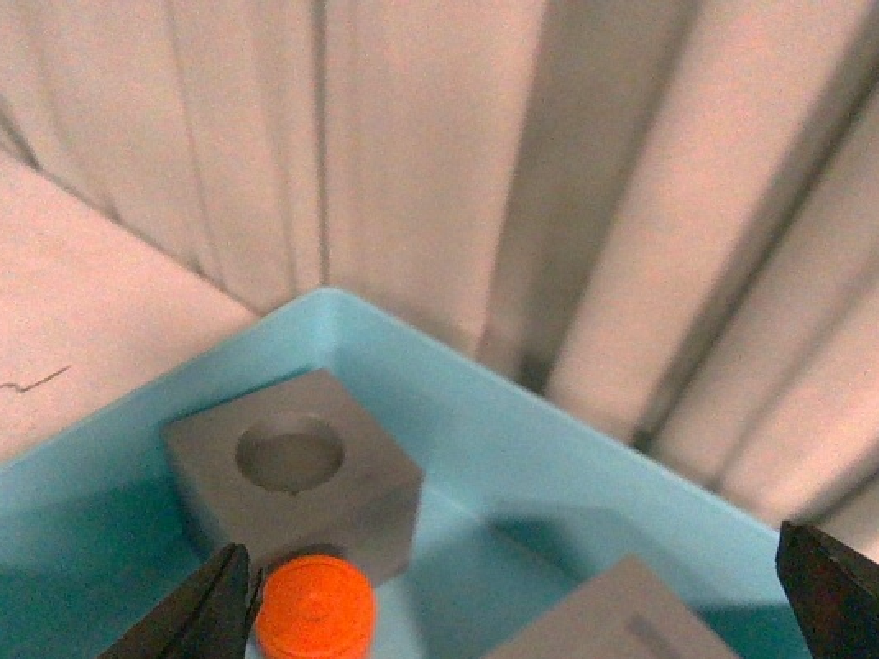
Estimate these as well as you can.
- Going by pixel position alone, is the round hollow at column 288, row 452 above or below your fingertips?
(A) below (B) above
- (B) above
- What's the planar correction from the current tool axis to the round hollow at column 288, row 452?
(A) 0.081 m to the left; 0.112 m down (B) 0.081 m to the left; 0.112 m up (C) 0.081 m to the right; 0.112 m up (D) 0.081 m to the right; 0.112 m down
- (A) 0.081 m to the left; 0.112 m down
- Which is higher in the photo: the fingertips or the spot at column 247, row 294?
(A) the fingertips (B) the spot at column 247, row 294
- (B) the spot at column 247, row 294
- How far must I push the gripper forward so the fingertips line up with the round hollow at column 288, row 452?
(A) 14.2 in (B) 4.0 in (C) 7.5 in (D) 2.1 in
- (C) 7.5 in
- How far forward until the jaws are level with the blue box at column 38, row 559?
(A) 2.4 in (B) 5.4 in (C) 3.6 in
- (B) 5.4 in
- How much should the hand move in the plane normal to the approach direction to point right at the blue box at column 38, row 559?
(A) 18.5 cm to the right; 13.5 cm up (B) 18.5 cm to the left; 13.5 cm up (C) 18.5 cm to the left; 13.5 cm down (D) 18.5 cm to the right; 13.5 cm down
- (C) 18.5 cm to the left; 13.5 cm down
